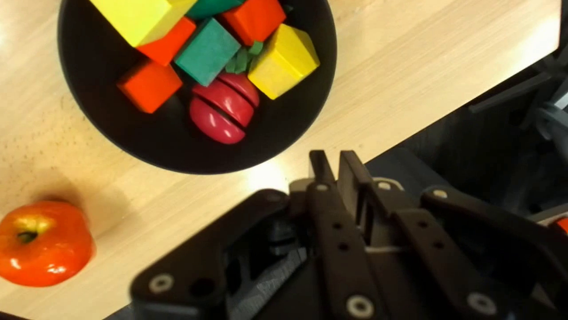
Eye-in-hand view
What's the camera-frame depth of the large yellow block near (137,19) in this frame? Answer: Roughly 6.5 inches from the viewpoint.
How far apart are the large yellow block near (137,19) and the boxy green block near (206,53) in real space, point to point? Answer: About 2.2 inches.
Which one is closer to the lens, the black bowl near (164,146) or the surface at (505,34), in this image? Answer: The black bowl near (164,146) is the nearer one.
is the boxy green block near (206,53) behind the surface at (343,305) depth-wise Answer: Yep
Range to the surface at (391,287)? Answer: Somewhere near 3.2 inches.
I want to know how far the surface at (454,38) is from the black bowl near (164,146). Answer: It comes to 11.1 inches.
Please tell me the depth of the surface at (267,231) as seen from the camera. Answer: The surface at (267,231) sits about 4.5 inches away.
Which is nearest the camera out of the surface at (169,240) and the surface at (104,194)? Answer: Closer: the surface at (104,194)
